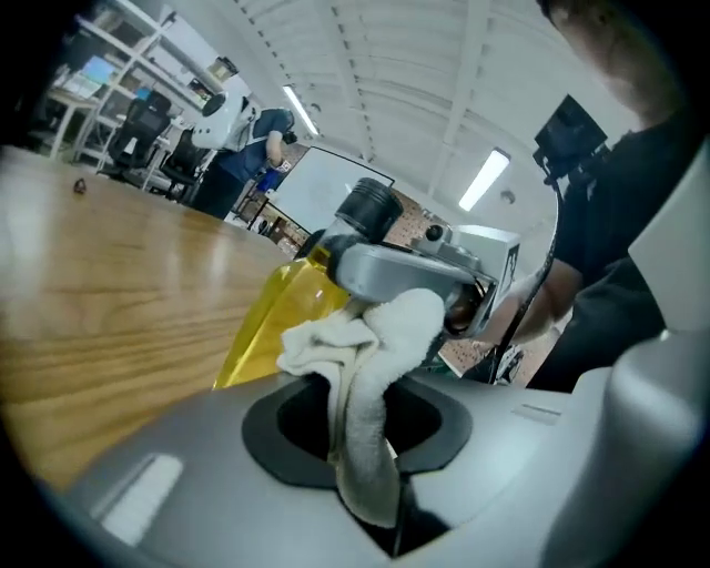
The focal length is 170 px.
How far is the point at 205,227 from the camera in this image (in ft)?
1.132

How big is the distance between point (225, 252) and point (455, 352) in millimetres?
3424

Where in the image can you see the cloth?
(372, 356)

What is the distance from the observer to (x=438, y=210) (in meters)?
2.865

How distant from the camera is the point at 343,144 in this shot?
3.229 metres

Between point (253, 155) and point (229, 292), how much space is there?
112.3 cm

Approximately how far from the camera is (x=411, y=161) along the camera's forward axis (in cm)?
260.9

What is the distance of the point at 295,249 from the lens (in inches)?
122.61

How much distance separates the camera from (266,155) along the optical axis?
2.963ft

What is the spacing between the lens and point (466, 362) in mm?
2584

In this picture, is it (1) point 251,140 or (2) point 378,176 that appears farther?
(2) point 378,176

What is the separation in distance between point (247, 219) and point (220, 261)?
4.187 m

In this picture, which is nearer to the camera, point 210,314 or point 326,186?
point 210,314

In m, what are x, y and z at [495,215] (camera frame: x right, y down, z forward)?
(2.301, -1.092, 2.180)

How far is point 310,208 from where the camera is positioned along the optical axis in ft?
5.276

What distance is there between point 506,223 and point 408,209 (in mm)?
1746

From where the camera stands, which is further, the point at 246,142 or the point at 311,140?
the point at 311,140

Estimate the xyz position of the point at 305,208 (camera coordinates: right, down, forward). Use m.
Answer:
(-0.516, -0.770, 1.621)
